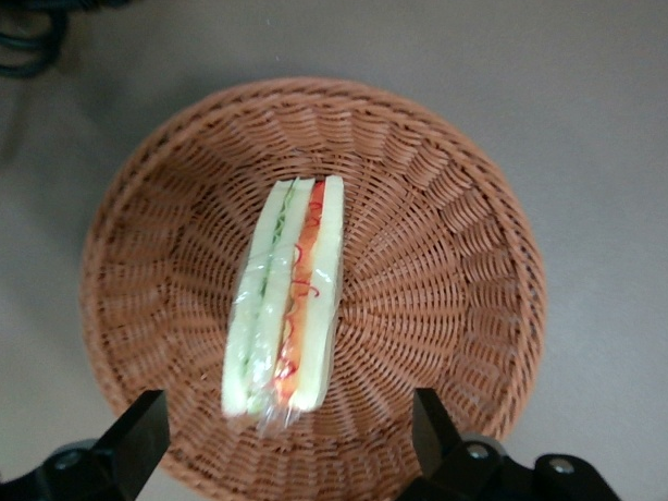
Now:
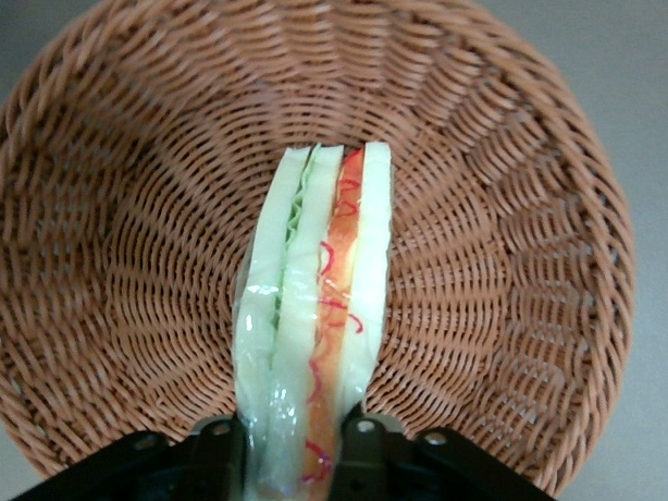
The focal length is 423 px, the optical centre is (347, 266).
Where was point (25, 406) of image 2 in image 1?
[113, 372]
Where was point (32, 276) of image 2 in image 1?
[124, 280]
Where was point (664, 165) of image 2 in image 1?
[582, 224]
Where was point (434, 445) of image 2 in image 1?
on the gripper
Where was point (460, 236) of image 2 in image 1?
[433, 268]
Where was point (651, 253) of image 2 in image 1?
[571, 287]
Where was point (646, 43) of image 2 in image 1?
[572, 138]
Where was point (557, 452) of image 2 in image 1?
[489, 425]
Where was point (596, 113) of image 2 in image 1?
[536, 185]
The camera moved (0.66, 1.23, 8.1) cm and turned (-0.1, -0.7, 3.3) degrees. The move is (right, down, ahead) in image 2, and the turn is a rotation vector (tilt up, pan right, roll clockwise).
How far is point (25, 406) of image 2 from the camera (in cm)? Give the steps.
Match in image 1: (113, 372)
Lens distortion: small
Without the rotation = (113, 372) rotated by (0.1, 0.7, -3.3) degrees = (126, 384)
Parallax in x = 126 - 25 = 101 px
Pixels from centre = 126 - 347 = -221 px
Depth = (focal length × move right - pixels from centre × move ahead) / parallax = (423 × 0.66 - (-221) × 8.1) / 101 = (279.18 - (-1790.1)) / 101 = 2069.28 / 101 = 20.5 cm
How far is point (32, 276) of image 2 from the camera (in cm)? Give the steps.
Match in image 1: (124, 280)
Lens distortion: small
Without the rotation = (124, 280) rotated by (0.1, 0.7, -3.3) degrees = (132, 292)
Parallax in x = 132 - 32 = 100 px
Pixels from centre = 132 - 347 = -215 px
Depth = (focal length × move right - pixels from centre × move ahead) / parallax = (423 × 0.66 - (-215) × 8.1) / 100 = (279.18 - (-1741.5)) / 100 = 2020.68 / 100 = 20.2 cm
